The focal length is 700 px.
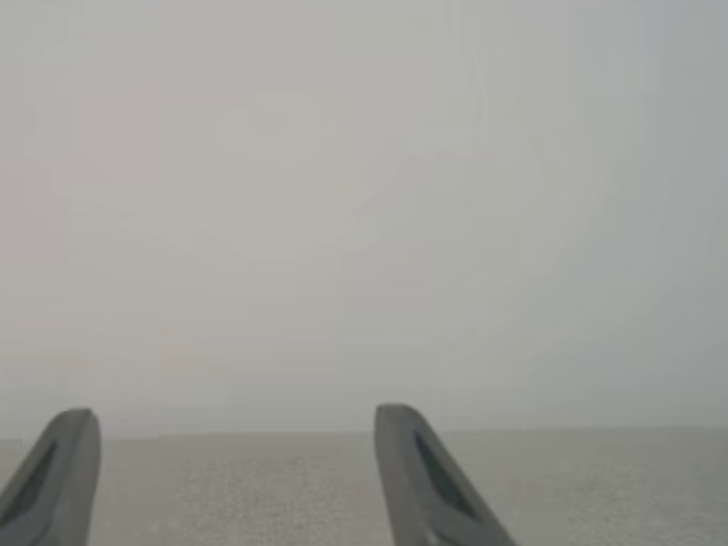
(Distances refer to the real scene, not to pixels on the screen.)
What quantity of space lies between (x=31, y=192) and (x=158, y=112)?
122 millimetres

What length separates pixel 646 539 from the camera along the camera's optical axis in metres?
0.360

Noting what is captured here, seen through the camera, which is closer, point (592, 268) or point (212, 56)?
point (212, 56)

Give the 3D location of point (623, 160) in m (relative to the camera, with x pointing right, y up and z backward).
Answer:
(0.216, 0.094, -0.643)

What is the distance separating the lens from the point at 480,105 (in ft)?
1.953

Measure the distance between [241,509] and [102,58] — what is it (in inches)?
13.82

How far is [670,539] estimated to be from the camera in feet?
1.185

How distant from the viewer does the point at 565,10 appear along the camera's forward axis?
1.921ft

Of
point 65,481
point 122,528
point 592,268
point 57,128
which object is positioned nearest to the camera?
point 65,481

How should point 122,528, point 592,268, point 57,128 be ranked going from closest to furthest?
1. point 122,528
2. point 57,128
3. point 592,268

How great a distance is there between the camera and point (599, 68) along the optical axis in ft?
1.994

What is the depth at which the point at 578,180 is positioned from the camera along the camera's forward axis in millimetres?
640

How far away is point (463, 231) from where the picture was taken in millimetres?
632

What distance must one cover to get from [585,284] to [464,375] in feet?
0.444

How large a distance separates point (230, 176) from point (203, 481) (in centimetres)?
26.8

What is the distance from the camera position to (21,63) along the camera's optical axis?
0.499 m

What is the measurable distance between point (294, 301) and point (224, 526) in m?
0.288

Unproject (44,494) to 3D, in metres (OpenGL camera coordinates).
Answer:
(-0.038, -0.026, -0.077)

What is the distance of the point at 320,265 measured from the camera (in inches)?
24.12

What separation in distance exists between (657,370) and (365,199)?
34.7cm

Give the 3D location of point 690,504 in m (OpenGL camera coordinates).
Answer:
(0.169, -0.122, -0.391)

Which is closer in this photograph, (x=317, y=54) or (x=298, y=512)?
(x=298, y=512)

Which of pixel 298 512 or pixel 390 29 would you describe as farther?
pixel 390 29
